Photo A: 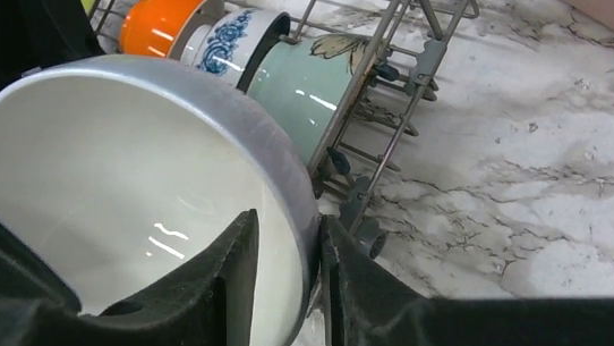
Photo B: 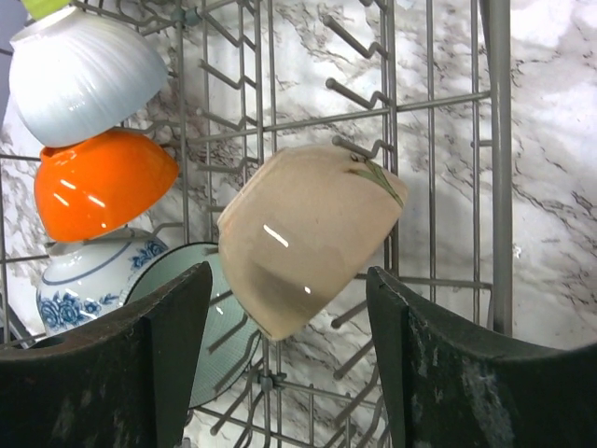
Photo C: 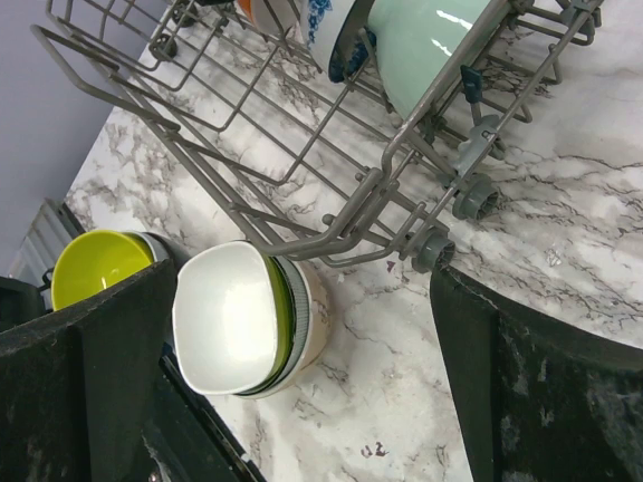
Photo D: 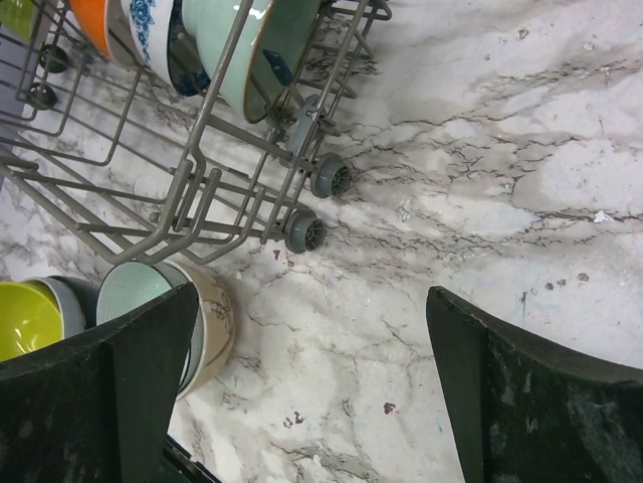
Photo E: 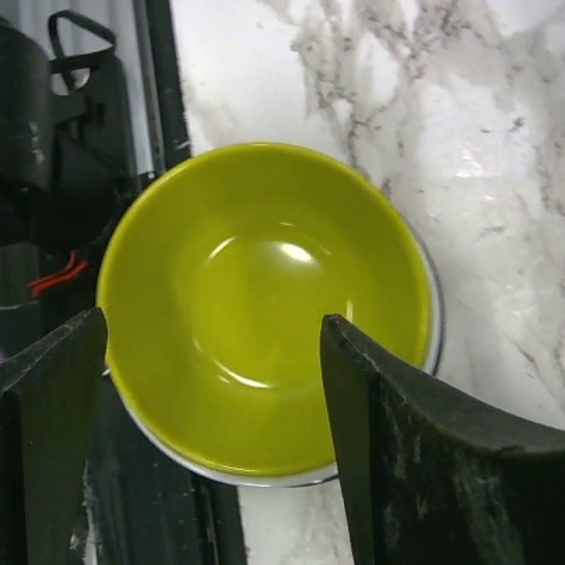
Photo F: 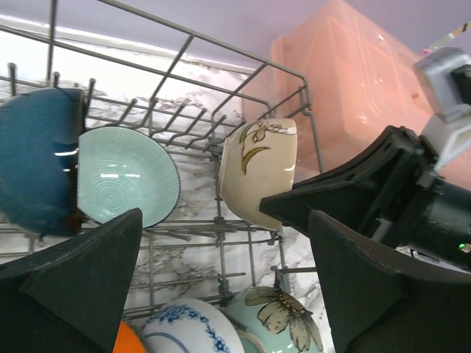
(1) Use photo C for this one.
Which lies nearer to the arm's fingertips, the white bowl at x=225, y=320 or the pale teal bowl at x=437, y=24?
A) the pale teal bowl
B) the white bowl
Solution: A) the pale teal bowl
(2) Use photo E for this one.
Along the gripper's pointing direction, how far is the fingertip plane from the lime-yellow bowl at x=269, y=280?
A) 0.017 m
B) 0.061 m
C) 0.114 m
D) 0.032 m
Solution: B) 0.061 m
